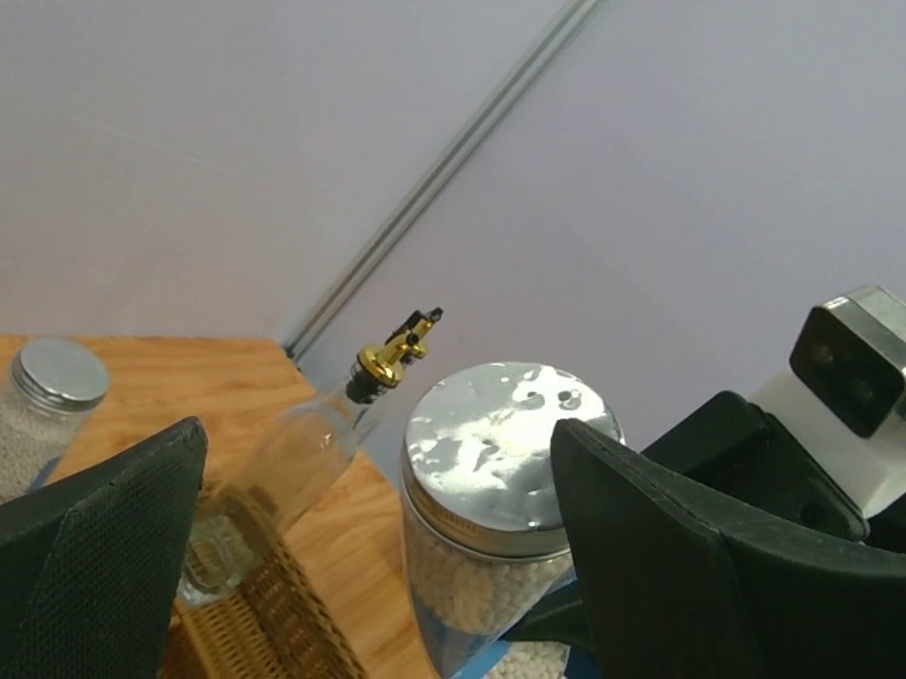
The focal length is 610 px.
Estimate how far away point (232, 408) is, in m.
0.75
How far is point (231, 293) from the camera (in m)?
0.80
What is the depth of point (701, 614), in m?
0.08
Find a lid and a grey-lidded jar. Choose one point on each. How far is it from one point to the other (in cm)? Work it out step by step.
Lid: pixel (489, 410), depth ≈ 16.3 cm
Grey-lidded jar: pixel (47, 396), depth ≈ 36.7 cm
Offset across the image ≈ 23.3 cm
Depth offset = 36.7 − 16.3 = 20.4 cm
Straight-line distance = √(offset across the image² + depth offset²) = √(23.3² + 20.4²) = 31.0 cm
